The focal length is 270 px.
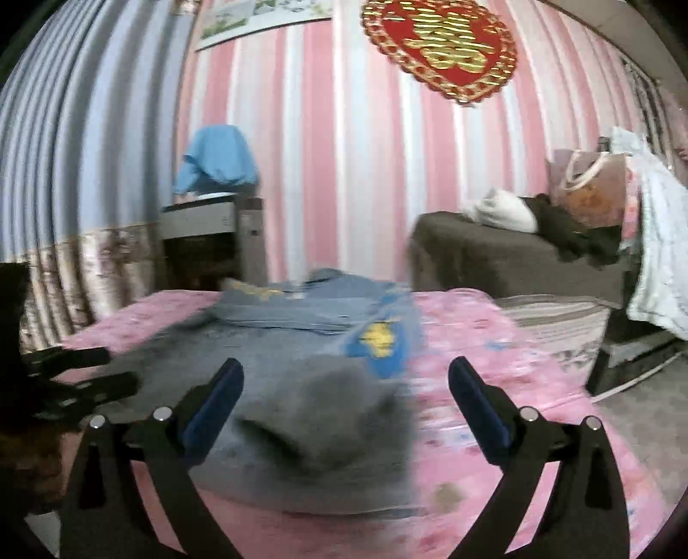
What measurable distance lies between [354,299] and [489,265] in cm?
37.9

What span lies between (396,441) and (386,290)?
402mm

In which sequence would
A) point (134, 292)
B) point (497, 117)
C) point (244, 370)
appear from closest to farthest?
point (244, 370) → point (134, 292) → point (497, 117)

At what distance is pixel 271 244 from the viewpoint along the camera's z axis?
117.1 cm

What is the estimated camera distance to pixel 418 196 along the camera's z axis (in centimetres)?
105.5

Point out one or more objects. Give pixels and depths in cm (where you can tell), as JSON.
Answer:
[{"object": "jacket", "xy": [275, 348], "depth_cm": 40.2}, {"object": "sleeve cuff", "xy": [326, 412]}]

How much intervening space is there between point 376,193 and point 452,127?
47.3 cm

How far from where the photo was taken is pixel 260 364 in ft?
1.159

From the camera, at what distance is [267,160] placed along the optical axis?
3.486ft

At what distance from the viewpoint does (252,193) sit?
3.552 ft

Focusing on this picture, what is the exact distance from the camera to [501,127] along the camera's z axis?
0.919 metres

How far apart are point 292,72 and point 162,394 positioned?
51.31 inches

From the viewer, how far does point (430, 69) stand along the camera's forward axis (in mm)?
869

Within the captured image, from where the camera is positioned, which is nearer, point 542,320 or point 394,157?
point 542,320

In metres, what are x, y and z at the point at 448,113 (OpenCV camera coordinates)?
(0.463, -0.752, 0.934)

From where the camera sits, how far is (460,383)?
0.097m

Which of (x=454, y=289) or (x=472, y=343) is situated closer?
(x=472, y=343)

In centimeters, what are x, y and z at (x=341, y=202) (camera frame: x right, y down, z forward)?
(-1.2, -33.9, 109.1)
